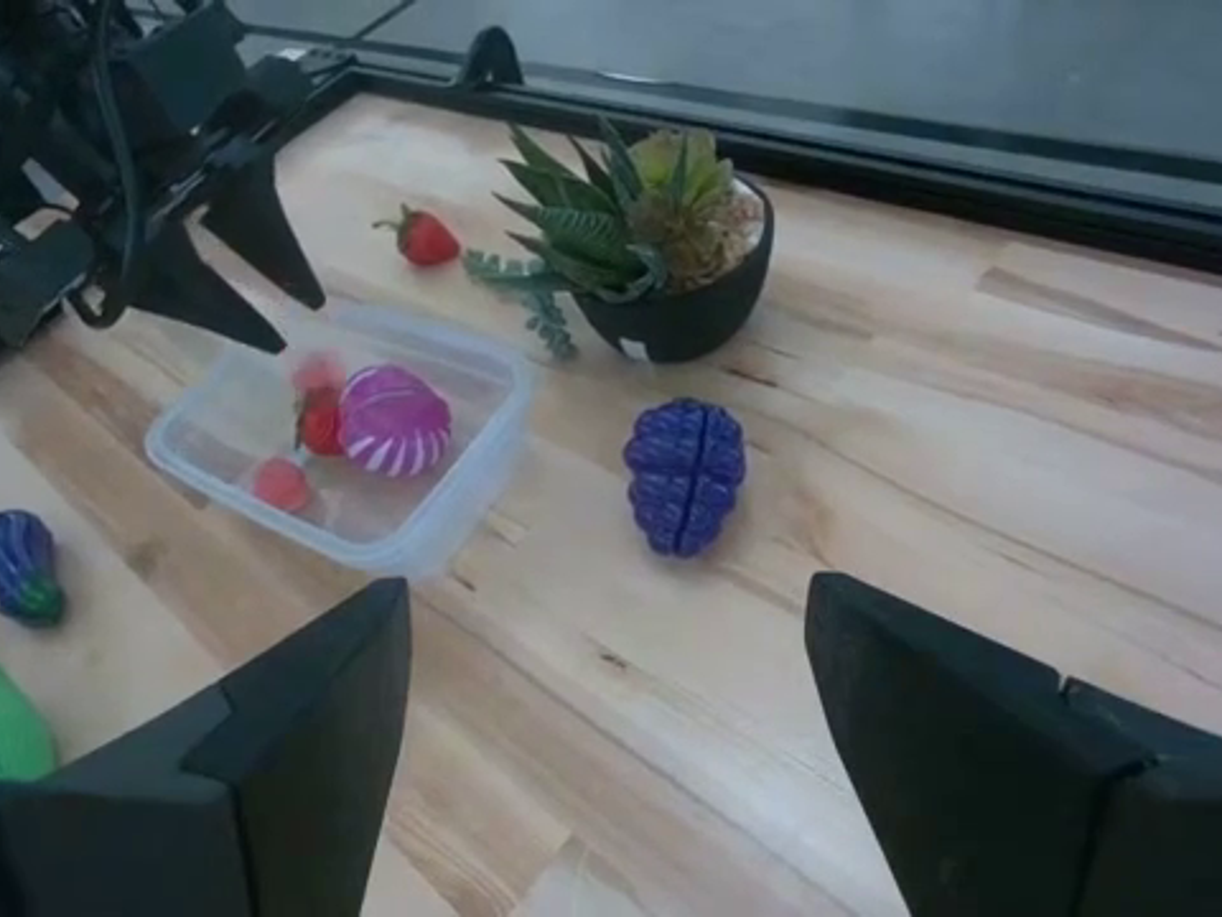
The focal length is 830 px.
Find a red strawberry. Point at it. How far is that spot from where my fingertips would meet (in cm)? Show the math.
Where the fingertips would meet: pixel (613, 603), depth: about 10.9 cm
Red strawberry: pixel (431, 245), depth: about 51.0 cm
Ahead = object depth - fingertip depth = 51.0 - 10.9 = 40.1 cm
Right of the fingertips: about -7.3 cm
Down from the fingertips: about -15.2 cm
Distance = sqrt(ahead^2 + right^2 + down^2) = sqrt(40.1^2 + (-7.3)^2 + (-15.2)^2) = 43.5 cm
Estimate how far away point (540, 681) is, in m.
0.321
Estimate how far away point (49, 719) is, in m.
0.369
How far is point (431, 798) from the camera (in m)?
0.302
